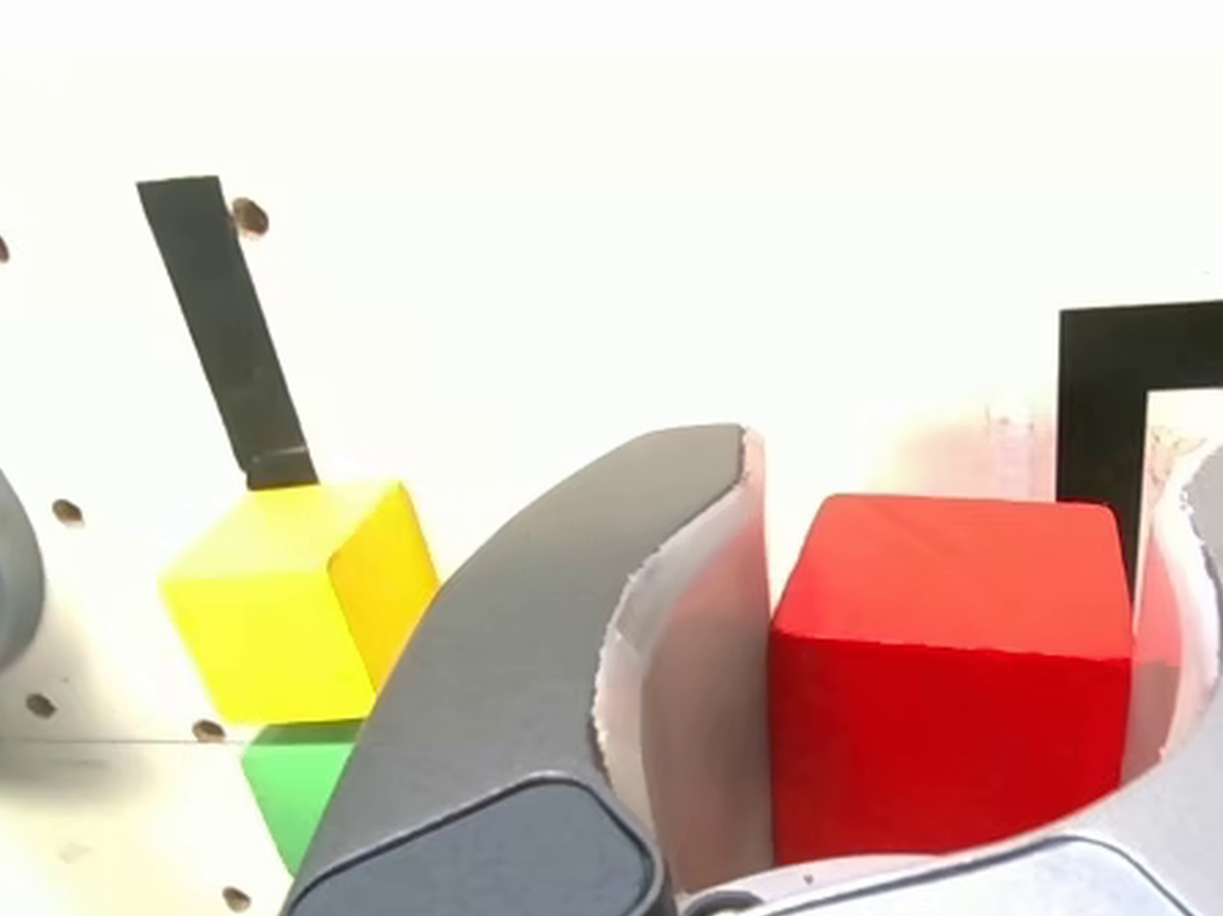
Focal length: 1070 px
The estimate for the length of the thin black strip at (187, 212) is 7.2 centimetres.
